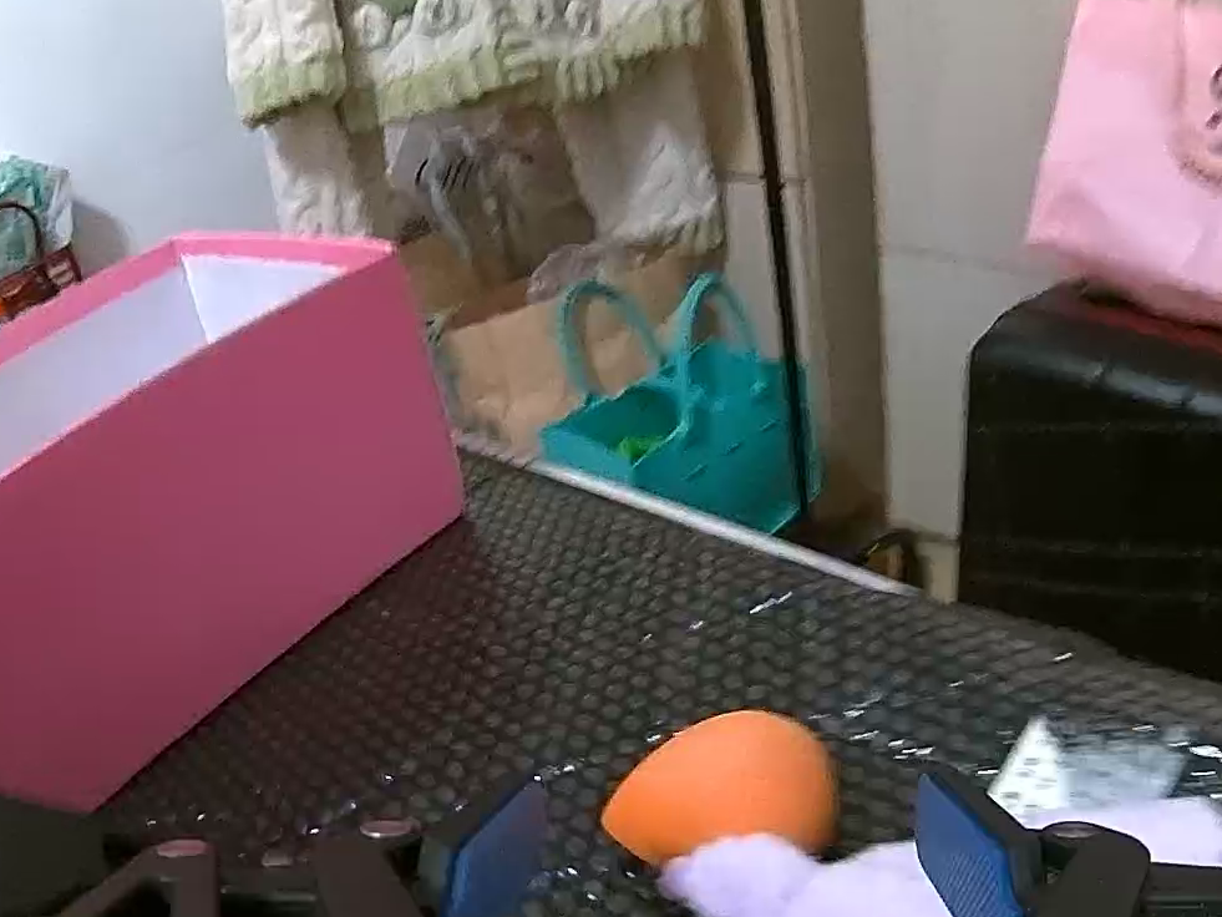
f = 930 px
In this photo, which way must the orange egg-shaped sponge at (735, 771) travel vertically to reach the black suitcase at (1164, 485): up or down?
Up
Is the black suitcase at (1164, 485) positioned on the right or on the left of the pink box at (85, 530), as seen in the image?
Right
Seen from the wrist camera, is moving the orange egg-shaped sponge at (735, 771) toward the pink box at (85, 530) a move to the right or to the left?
Left
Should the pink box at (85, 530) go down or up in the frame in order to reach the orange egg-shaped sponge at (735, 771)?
Down
